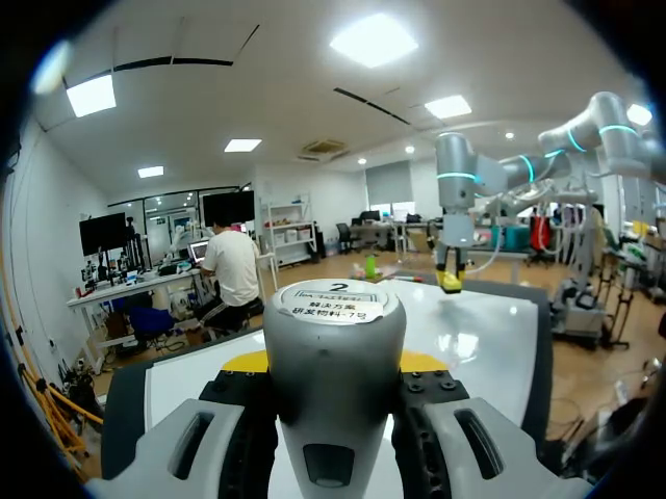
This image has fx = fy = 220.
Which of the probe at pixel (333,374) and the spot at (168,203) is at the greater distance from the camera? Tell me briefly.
The spot at (168,203) lies farther out.
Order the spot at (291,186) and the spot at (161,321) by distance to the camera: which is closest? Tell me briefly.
The spot at (161,321), I think.
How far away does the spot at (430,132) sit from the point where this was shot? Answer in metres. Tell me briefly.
Roughly 3.41 m.
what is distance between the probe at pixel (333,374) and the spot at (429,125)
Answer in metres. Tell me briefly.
Estimated: 4.26 m.
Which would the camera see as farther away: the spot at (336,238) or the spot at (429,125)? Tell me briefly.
The spot at (336,238) is the farther one.
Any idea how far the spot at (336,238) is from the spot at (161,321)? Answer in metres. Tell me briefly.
The distance is about 5.10 m.
